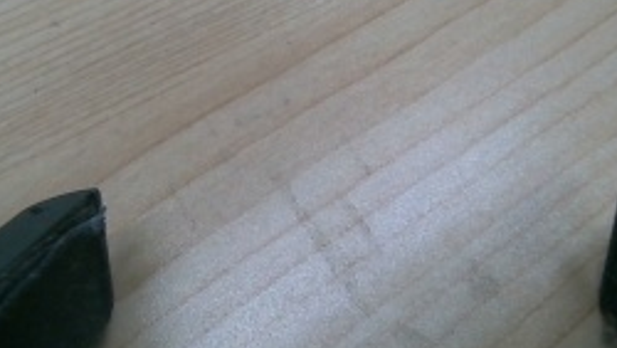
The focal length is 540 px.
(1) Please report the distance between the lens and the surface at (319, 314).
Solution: About 11.5 cm.
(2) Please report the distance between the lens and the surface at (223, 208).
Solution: About 12.2 cm.
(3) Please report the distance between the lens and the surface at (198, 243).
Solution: About 11.8 cm.
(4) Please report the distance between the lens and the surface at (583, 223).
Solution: About 12.6 cm.
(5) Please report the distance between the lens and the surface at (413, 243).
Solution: About 12.2 cm.
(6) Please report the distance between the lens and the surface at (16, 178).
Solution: About 11.7 cm.
